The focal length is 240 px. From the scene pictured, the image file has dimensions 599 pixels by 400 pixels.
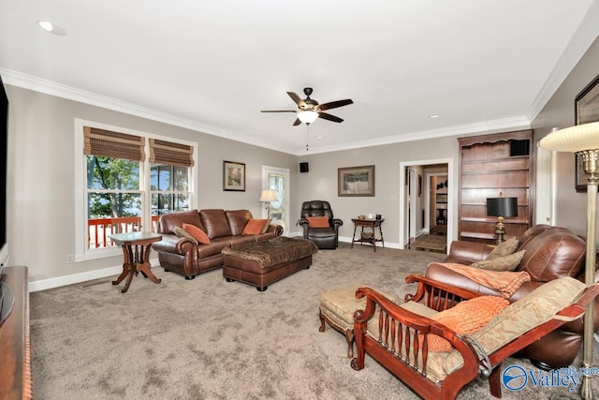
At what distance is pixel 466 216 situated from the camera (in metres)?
4.73

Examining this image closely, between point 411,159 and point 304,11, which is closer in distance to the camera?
point 304,11

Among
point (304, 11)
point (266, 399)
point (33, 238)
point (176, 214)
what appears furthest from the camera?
point (176, 214)

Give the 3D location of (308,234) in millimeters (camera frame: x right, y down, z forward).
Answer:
(200, 780, 5457)

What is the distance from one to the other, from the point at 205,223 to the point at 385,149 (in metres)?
4.33

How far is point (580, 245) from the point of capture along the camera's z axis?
155cm

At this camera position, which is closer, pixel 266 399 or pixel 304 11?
pixel 266 399

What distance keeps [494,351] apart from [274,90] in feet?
10.6

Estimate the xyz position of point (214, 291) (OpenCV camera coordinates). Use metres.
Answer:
(-1.06, 1.15, 3.04)

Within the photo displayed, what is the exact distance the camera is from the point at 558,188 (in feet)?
9.36

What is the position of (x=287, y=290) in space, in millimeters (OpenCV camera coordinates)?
(-148, 1150, 3070)

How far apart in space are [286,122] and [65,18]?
3.09m

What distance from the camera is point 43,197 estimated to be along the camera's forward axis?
3.06m

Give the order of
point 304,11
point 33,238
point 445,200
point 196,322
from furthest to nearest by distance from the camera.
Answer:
point 445,200 → point 33,238 → point 196,322 → point 304,11

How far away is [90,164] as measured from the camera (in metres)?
3.52

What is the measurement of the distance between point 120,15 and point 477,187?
18.6 feet

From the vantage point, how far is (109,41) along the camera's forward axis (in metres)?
2.23

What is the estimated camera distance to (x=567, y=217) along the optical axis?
261 centimetres

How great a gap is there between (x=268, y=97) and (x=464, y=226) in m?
4.37

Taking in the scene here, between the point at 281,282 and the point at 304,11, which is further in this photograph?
the point at 281,282

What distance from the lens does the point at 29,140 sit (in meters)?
2.96

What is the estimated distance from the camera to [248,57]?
8.11 feet

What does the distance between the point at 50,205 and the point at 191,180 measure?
200 centimetres
